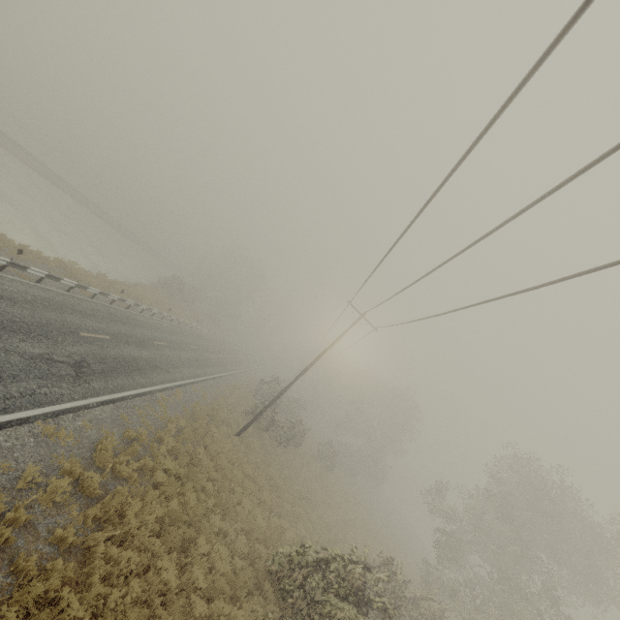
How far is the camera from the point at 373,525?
30125 mm

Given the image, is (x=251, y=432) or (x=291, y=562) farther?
(x=251, y=432)

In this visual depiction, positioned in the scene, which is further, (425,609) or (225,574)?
(425,609)

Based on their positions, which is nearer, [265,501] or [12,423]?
[12,423]

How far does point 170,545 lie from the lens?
29.3 feet

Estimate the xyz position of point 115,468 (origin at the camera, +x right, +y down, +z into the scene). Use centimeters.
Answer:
(-610, 498, 974)

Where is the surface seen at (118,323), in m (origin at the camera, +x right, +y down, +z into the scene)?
(-11.92, 0.81, 19.31)

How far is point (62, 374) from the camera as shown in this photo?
11117mm

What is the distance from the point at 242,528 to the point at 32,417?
8944 mm

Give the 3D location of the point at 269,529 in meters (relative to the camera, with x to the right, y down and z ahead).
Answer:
(-1.74, 9.52, 13.45)

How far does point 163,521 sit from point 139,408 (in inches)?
222

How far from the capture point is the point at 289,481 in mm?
21672

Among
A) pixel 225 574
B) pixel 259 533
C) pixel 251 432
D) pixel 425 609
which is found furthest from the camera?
pixel 251 432

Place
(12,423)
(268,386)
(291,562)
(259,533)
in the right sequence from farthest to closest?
(268,386) > (259,533) > (291,562) > (12,423)

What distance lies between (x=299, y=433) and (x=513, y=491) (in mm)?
17448

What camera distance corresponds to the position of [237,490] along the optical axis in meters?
14.8

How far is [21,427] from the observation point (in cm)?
834

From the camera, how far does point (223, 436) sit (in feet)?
60.2

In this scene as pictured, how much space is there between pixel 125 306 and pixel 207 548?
19.2 meters
